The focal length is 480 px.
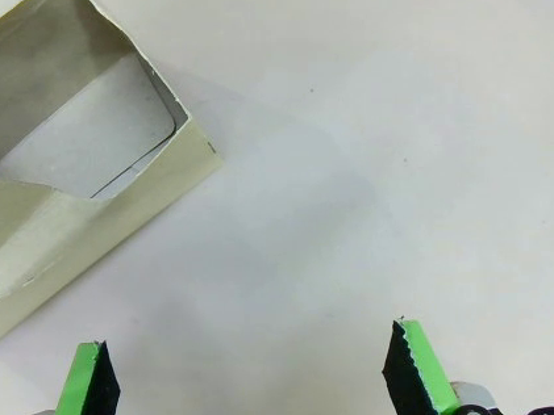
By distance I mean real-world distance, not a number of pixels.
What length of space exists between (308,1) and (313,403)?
21.3 centimetres

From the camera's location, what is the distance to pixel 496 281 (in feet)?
0.762

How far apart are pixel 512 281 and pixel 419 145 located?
0.288 feet

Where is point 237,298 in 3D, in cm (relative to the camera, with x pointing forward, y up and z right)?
(23.4, -4.5, -1.9)

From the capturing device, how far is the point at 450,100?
0.241 m

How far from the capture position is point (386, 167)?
0.239m

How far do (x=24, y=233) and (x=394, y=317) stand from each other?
175 mm

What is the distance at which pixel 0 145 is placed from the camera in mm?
231

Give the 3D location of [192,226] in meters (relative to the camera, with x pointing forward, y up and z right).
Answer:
(0.238, -0.010, -0.042)

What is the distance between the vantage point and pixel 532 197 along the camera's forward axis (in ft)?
0.774

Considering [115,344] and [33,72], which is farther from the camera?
[115,344]

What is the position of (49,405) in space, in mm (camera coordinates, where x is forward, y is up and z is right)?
(230, -111, -126)

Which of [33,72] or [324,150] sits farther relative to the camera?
[324,150]

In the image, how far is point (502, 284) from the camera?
232 millimetres

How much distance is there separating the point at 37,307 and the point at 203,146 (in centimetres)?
12.8

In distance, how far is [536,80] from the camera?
242 millimetres

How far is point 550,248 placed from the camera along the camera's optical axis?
233mm

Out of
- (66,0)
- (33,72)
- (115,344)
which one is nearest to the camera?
(66,0)

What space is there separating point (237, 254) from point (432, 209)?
0.102 meters

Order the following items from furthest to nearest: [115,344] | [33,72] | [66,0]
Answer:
[115,344] > [33,72] > [66,0]

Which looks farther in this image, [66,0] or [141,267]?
[141,267]

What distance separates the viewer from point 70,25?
0.190 m

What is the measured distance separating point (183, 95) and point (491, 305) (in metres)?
0.196
